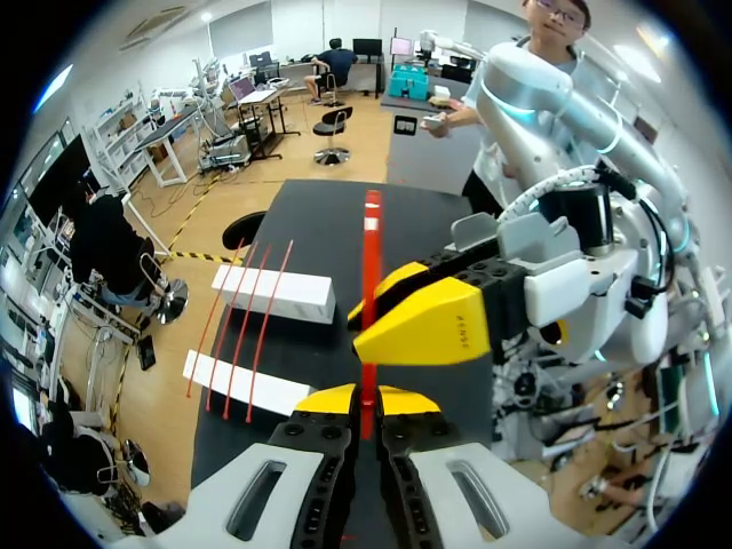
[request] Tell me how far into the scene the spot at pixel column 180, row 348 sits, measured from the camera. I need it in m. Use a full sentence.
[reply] From the viewpoint of this photo, the spot at pixel column 180, row 348 is 1.212 metres away.
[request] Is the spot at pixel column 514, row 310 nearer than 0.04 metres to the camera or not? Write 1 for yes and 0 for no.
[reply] 0
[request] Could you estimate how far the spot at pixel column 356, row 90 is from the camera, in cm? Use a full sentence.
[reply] Along the camera's viewing axis, the spot at pixel column 356, row 90 is 350.0 centimetres out.
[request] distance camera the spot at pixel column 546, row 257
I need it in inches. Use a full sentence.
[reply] Measured from the camera, the spot at pixel column 546, row 257 is 3.5 inches away.
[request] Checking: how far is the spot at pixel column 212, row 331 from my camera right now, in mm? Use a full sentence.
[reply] The spot at pixel column 212, row 331 has a depth from the camera of 1291 millimetres.
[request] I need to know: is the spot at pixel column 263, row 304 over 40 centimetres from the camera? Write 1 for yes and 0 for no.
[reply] 1
